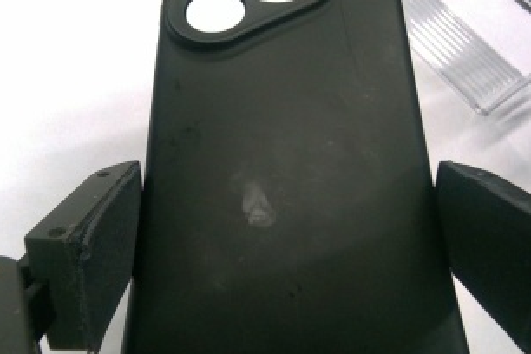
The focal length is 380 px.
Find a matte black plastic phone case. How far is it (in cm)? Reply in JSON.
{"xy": [292, 294], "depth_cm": 8.6}
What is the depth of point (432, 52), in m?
0.311
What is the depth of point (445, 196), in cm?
9.1
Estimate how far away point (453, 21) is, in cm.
34.8
